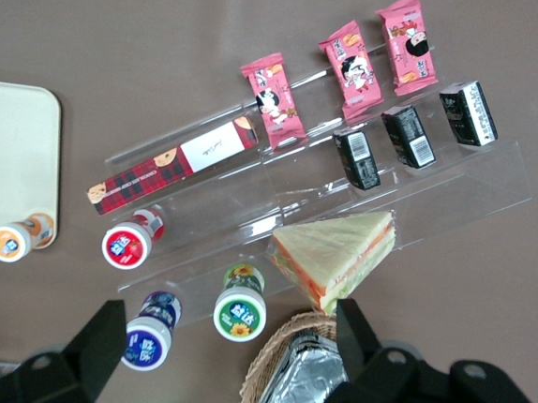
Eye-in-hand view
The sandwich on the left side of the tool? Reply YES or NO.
NO.
